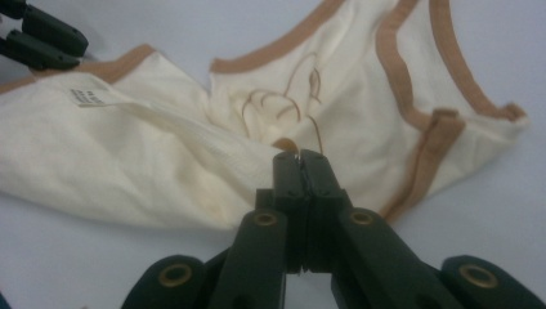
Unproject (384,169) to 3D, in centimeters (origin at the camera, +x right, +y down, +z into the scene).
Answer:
(6.8, 0.8, 16.9)

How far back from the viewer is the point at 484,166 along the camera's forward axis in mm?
162

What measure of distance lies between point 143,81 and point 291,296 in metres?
0.174

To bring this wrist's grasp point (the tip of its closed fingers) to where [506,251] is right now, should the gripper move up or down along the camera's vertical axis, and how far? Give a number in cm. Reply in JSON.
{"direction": "down", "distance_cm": 4.2}

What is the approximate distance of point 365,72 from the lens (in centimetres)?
18.9

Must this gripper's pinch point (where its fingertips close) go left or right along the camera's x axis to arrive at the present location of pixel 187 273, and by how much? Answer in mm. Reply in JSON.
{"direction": "left", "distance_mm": 26}

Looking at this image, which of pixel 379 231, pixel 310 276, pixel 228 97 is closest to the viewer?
pixel 379 231

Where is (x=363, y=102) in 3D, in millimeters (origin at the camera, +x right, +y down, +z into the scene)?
(60, -35, 183)

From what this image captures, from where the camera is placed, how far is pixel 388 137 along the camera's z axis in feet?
0.573

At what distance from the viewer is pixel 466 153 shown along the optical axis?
0.166m

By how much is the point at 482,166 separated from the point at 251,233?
0.161m

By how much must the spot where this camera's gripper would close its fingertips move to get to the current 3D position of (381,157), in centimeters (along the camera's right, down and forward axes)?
(5.8, -0.7, 5.9)

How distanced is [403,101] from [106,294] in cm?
21.5

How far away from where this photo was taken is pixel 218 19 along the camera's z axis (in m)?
0.231

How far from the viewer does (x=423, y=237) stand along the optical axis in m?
0.152

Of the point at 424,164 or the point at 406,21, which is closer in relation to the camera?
the point at 424,164

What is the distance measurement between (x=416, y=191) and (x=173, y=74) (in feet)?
0.603

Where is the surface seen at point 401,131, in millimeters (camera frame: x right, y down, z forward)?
(81, -15, 176)

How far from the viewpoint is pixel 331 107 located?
7.17 inches

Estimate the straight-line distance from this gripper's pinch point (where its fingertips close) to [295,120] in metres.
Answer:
0.081

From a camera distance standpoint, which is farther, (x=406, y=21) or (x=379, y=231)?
(x=406, y=21)

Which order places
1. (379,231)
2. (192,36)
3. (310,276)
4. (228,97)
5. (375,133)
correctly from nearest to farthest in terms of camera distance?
(379,231) < (310,276) < (375,133) < (228,97) < (192,36)

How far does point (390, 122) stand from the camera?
0.178m

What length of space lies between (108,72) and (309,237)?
8.06 inches

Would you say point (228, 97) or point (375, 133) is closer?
point (375, 133)

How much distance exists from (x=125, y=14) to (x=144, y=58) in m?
0.067

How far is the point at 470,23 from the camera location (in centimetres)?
20.3
